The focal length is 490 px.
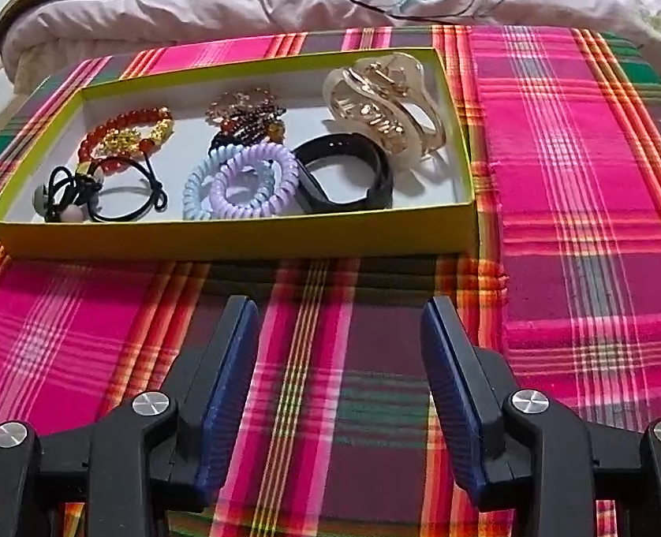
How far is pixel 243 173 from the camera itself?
10.44 inches

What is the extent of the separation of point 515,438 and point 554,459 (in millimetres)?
11

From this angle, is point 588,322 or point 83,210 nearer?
point 588,322

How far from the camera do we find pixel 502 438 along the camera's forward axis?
0.251ft

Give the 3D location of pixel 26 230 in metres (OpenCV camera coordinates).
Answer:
(-0.173, -0.015, 0.238)

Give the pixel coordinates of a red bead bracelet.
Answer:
[125,132]

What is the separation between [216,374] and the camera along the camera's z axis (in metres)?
0.09

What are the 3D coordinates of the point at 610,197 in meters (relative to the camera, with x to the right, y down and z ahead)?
(0.157, -0.034, 0.238)

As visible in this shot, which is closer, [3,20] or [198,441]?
[198,441]

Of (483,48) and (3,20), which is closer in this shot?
(483,48)

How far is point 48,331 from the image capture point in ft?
0.75

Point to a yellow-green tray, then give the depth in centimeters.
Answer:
(229, 240), 22.8 centimeters

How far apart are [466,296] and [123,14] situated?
0.71 m

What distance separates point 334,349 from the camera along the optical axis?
0.21 m

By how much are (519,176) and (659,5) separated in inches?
22.34

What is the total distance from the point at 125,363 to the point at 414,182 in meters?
0.18

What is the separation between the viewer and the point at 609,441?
0.07 meters

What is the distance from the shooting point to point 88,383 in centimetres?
20.8

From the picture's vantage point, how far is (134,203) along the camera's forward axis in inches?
10.99
